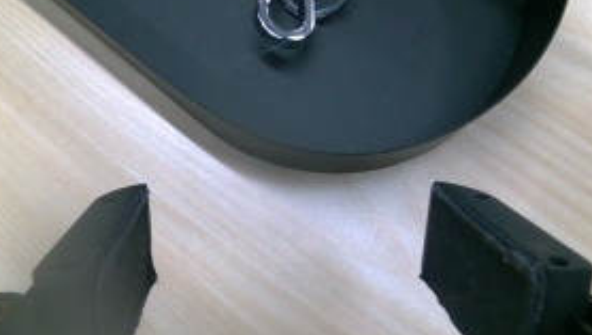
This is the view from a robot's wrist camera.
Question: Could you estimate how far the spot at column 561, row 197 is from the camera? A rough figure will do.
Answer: 7 inches

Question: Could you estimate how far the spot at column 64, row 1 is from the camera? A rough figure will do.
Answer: 7 inches

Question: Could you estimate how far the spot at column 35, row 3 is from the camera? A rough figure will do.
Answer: 7 inches

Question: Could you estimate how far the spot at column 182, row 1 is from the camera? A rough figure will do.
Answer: 7 inches

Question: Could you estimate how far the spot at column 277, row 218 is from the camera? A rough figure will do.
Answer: 7 inches

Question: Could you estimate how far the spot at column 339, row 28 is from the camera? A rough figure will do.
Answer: 7 inches

